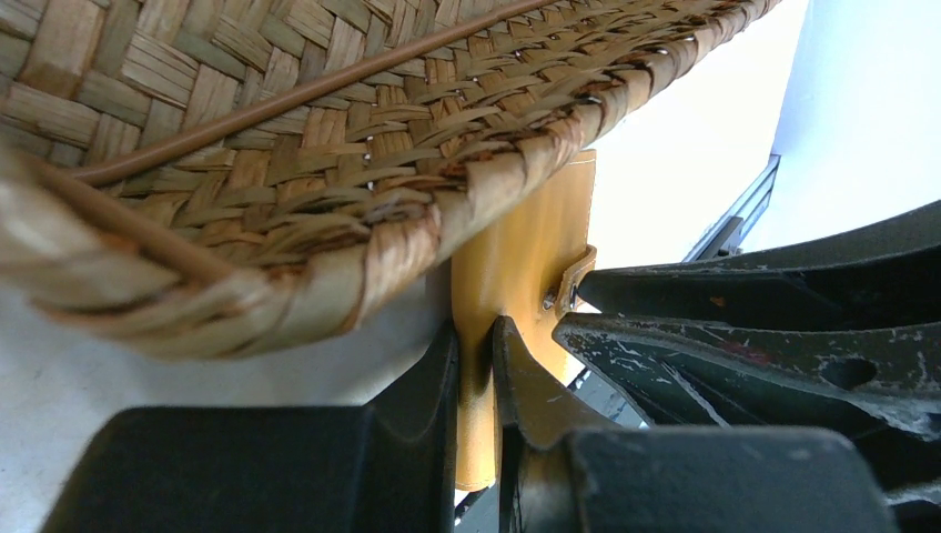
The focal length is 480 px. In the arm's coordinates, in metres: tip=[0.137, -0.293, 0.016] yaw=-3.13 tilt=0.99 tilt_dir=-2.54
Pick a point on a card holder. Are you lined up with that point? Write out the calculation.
Card holder: at (522, 233)
Spot straight below the gripper: (455, 319)
Gap right in the image ≈ 0.009 m
Gap up in the image ≈ 0.031 m
Image right, in the arm's axes = (cos(yaw), sin(yaw)) = (cos(-3.13), sin(-3.13)) = (-1.000, -0.012)
Image up, in the arm's axes = (-sin(yaw), cos(yaw)) = (0.012, -1.000)
Move = gap right × image right + gap up × image up = 0.009 × (-1.000, -0.012) + 0.031 × (0.012, -1.000) = (-0.009, -0.031) m
Target = tip + move = (0.137, -0.293) + (-0.009, -0.031) = (0.128, -0.324) m
Distance to move = √((-0.009)² + (-0.031)²) = 0.032 m
Lined up (within 0.02 m)? 0.032 ≥ 0.02, so no
